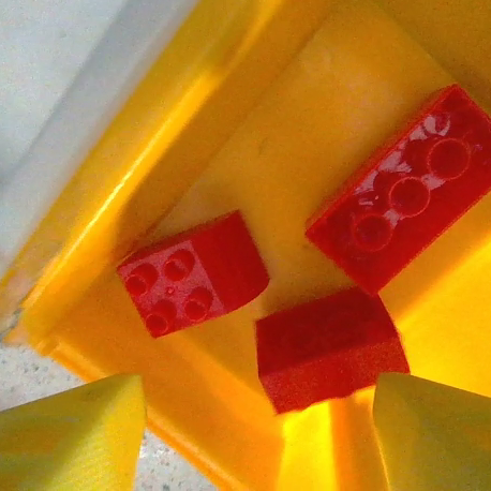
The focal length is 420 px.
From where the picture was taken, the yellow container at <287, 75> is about 15 centimeters away.
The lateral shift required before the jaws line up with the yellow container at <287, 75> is 1 centimeter to the right.
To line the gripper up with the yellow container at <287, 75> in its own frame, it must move 6 centimeters up.
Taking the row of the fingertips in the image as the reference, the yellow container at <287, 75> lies above it.
